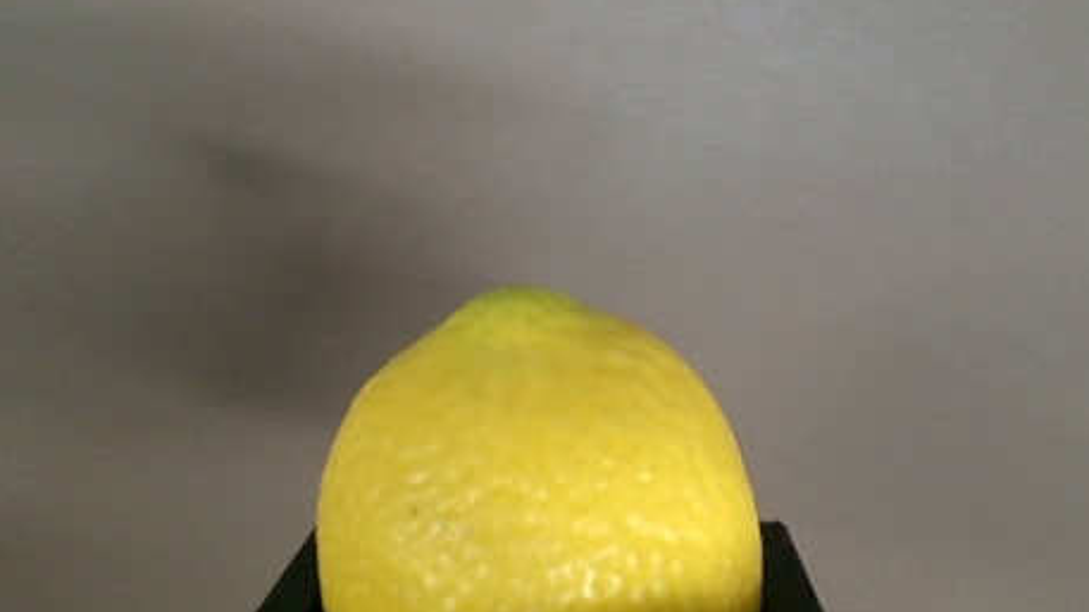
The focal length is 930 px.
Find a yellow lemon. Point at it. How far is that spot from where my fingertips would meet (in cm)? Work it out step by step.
Where the fingertips would meet: at (553, 556), depth ≈ 16.4 cm
Yellow lemon: at (542, 536), depth ≈ 11.6 cm
Ahead = object depth - fingertip depth = 11.6 - 16.4 = -4.8 cm
Right of the fingertips ≈ 0.2 cm
Down from the fingertips ≈ -2.0 cm
Straight-line distance = √(ahead² + right² + down²) = √((-4.8)² + 0.2² + (-2.0)²) = 5.2 cm
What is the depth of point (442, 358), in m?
0.137
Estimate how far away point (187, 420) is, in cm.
32.0
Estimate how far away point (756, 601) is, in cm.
13.3
